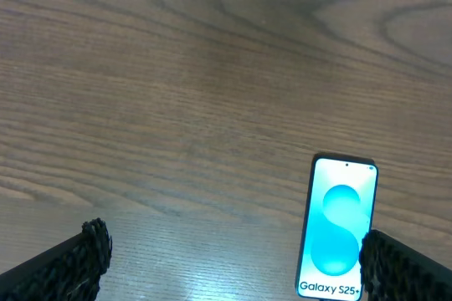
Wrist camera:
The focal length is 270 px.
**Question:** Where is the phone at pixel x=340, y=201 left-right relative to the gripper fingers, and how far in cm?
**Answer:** About 11.8 centimetres right.

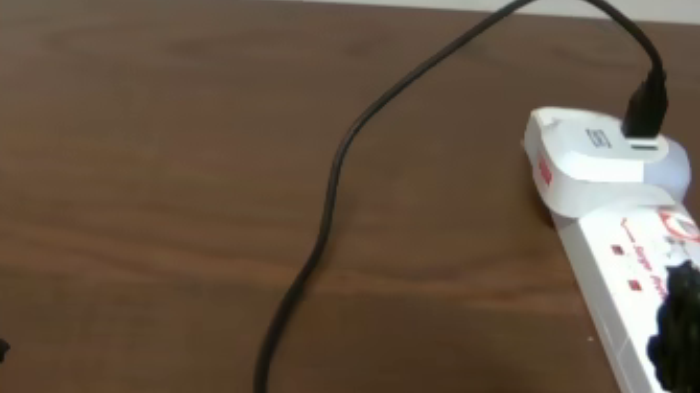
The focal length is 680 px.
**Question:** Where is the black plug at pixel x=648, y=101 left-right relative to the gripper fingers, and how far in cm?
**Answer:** About 16.8 centimetres right.

